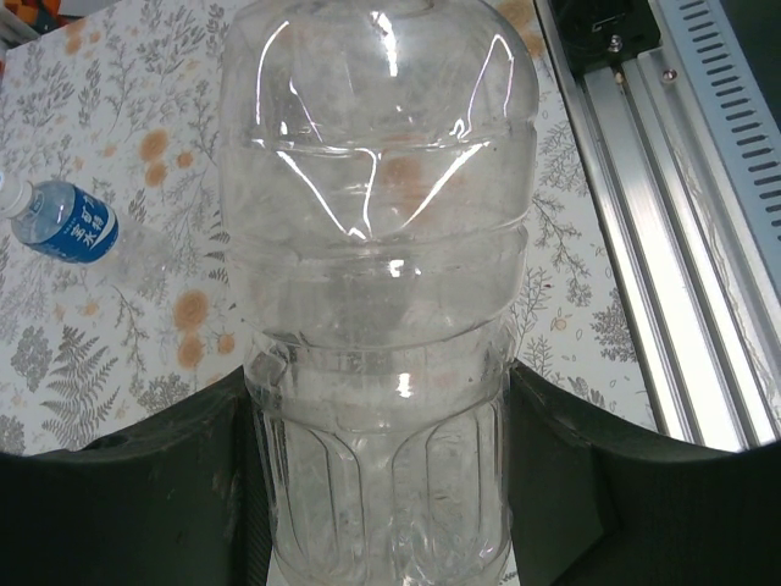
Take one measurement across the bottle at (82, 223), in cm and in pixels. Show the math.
True span ≈ 6.0 cm
Edge pixels: (66, 262), (94, 197)
Apparent span = √((94 − 66)² + (262 − 197)²) = 71 px
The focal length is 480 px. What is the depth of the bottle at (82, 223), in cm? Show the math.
Distance from the camera = focal length × true span / apparent span = 480 × 6.0 / 71 = 40.6 cm
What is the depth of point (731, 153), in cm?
34.6
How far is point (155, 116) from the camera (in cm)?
55.3
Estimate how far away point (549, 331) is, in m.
0.351
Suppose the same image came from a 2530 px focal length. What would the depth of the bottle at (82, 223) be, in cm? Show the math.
Distance from the camera = focal length × true span / apparent span = 2530 × 6.0 / 71 = 213.8 cm
